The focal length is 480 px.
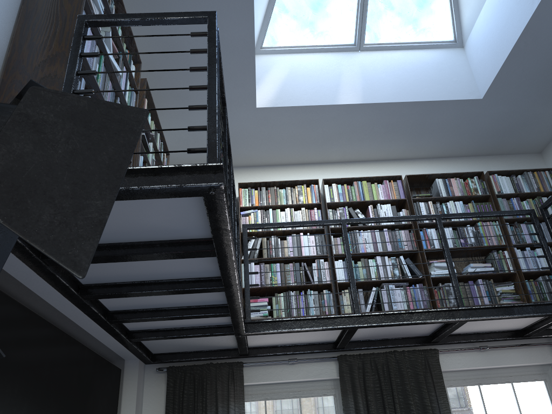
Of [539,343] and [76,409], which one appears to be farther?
[539,343]

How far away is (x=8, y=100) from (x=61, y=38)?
39 cm

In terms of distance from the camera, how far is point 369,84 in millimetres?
4758

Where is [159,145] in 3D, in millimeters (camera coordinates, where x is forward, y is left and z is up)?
(4098, 1001, 361)

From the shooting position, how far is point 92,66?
2.43 metres

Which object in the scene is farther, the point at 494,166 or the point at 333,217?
the point at 494,166

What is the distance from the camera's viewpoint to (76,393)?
9.91 ft

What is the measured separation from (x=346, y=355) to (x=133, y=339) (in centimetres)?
192

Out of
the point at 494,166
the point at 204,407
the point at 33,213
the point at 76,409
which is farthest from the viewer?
the point at 494,166

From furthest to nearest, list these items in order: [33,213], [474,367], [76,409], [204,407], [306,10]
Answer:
[306,10] → [474,367] → [204,407] → [76,409] → [33,213]

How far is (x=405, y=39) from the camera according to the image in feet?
16.4

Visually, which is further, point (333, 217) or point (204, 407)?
point (333, 217)

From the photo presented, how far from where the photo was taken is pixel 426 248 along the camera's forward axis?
472 cm

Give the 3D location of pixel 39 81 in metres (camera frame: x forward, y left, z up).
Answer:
(2.01, 1.00, 0.45)

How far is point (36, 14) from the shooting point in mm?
2216

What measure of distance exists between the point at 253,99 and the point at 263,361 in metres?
2.41

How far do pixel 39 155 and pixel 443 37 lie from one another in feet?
17.1

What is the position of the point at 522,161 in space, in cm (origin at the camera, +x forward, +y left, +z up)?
(559, -288, 30)

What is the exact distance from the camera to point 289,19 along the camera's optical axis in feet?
15.8

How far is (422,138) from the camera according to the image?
5.23m

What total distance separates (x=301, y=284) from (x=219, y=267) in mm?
2245

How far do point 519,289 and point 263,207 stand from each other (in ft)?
8.52

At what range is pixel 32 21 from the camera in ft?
7.20
